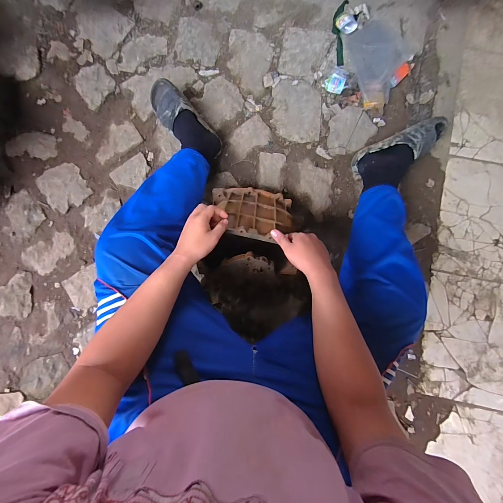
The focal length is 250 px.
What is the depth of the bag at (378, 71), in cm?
88.8
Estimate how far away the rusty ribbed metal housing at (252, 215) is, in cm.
70.8
